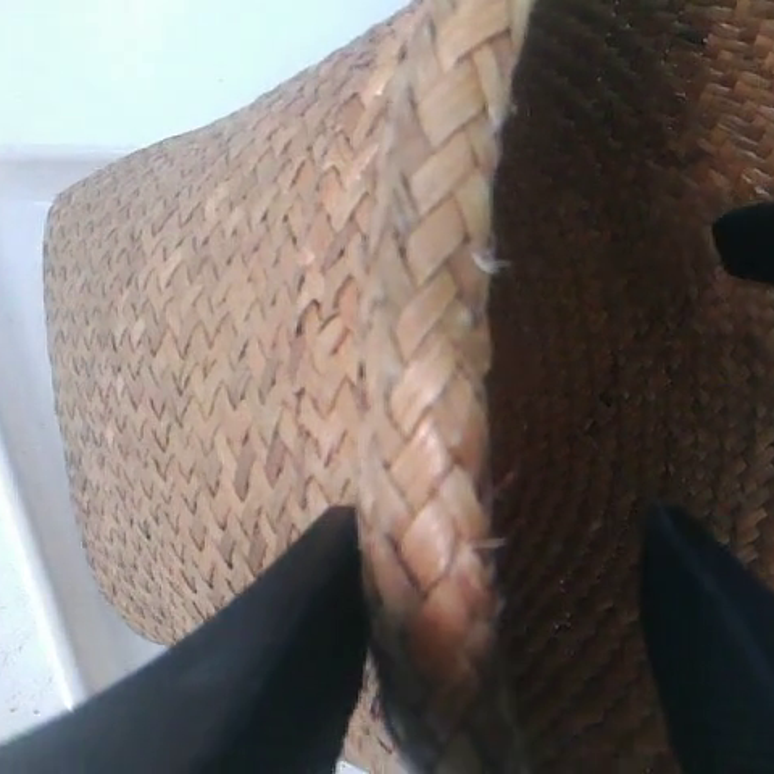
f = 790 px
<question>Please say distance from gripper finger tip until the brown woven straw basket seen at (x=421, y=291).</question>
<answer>Approximately 52 millimetres.</answer>
